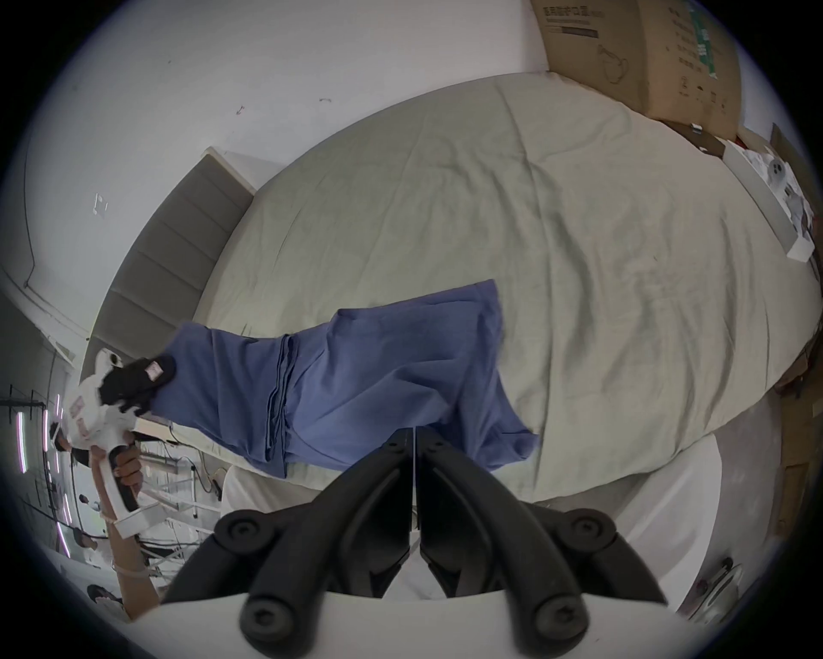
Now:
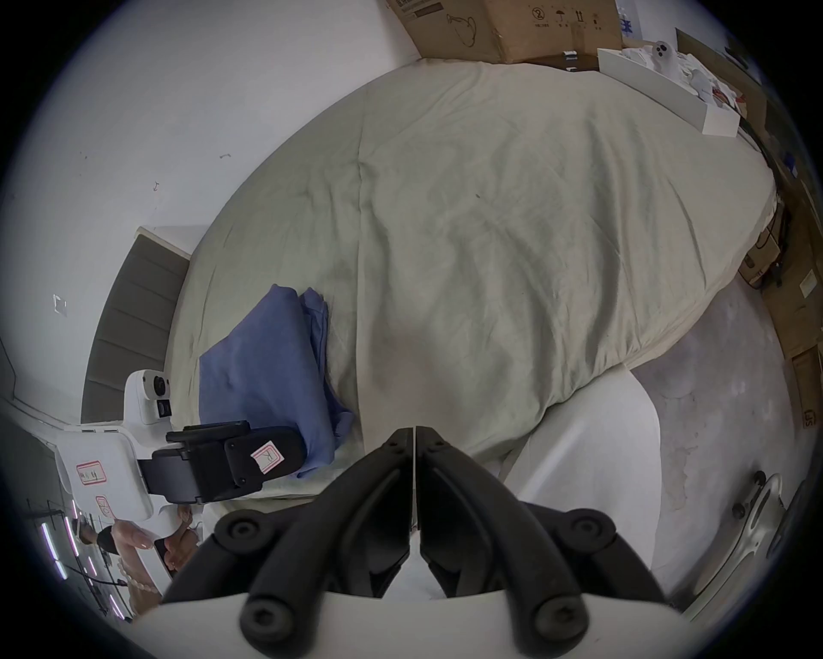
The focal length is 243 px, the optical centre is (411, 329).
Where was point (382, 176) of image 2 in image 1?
[562, 192]
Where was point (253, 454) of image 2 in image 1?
hidden
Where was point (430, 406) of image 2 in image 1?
[608, 438]
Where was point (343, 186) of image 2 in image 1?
[511, 181]
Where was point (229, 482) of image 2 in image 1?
moved
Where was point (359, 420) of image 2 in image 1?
[539, 442]
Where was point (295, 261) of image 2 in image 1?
[451, 239]
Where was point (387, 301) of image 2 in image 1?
[585, 330]
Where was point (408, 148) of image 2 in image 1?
[583, 173]
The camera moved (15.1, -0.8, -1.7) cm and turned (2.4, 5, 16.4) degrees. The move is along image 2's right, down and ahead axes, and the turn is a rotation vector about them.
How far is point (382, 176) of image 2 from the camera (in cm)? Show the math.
Same point in image 1: (562, 192)
Lens distortion: too large to triangulate
Depth by eye ~ 27.6 cm
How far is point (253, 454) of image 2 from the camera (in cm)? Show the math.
Same point in image 1: hidden, so can't triangulate
Depth by eye ~ 12.5 cm
